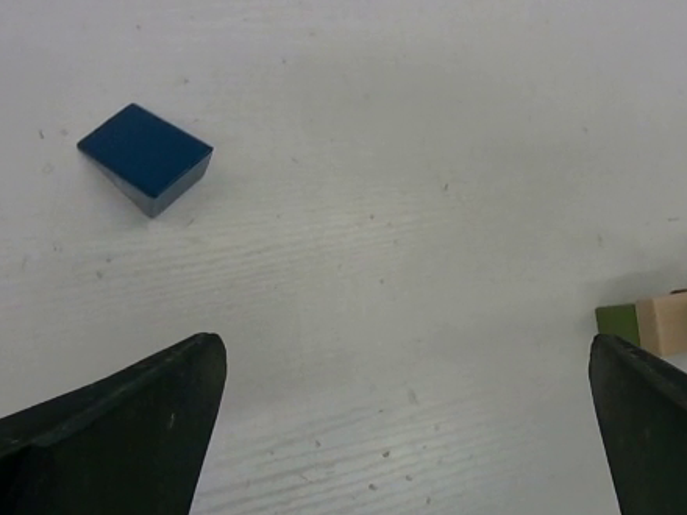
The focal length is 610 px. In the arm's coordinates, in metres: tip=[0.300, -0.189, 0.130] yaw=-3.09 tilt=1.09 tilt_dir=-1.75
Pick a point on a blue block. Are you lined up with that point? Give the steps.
Blue block: at (145, 155)
Spot straight below the gripper: (288, 386)
Gap right in the picture ≈ -0.065 m
Gap up in the picture ≈ 0.084 m
Picture right, in the arm's axes = (cos(yaw), sin(yaw)) = (cos(-3.09), sin(-3.09)) = (-0.999, -0.052)
Picture up, in the arm's axes = (-sin(yaw), cos(yaw)) = (0.052, -0.999)
Move = gap right · picture right + gap up · picture up = -0.065 · (-0.999, -0.052) + 0.084 · (0.052, -0.999) = (0.069, -0.081) m
New position = tip + move = (0.300, -0.189) + (0.069, -0.081) = (0.369, -0.270) m
Distance to move = √(0.069² + (-0.081)²) = 0.106 m
Lined up (within 0.02 m)? 0.106 ≥ 0.02, so no
